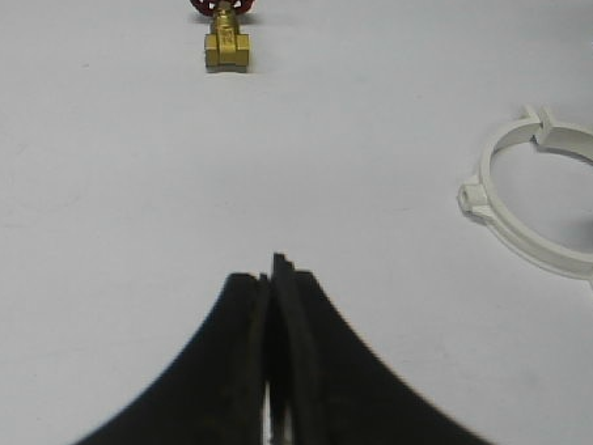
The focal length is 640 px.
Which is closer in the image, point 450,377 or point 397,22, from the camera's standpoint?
point 450,377

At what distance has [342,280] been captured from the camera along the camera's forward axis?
0.394 metres

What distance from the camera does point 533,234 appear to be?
1.340 ft

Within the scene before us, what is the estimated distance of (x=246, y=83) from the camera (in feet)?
1.579

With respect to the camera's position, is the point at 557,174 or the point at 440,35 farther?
the point at 440,35

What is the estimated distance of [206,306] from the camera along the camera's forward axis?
1.231ft

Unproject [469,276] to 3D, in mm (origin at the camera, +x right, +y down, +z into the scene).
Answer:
(106, 33, 406)

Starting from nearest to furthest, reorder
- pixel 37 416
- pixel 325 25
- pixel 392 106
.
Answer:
pixel 37 416
pixel 392 106
pixel 325 25

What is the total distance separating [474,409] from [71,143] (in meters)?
0.299

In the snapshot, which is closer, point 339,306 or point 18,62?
point 339,306

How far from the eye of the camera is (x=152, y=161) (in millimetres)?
428

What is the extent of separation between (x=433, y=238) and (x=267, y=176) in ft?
0.381

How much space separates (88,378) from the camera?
1.126ft

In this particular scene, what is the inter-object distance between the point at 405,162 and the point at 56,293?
0.244 m

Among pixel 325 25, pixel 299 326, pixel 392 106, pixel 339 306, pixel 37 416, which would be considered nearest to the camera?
pixel 299 326

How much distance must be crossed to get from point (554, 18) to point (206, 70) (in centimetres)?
31.4

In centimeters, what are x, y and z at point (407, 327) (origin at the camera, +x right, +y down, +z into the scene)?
(6.4, 6.0, 38.1)

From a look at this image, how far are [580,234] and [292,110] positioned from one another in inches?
8.35

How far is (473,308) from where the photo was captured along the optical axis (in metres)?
0.394

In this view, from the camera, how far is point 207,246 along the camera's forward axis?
1.301 ft

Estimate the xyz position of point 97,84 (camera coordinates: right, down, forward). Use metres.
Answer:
(-0.147, -0.102, 0.463)

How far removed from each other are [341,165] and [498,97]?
149 mm

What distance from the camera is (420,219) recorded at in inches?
16.82
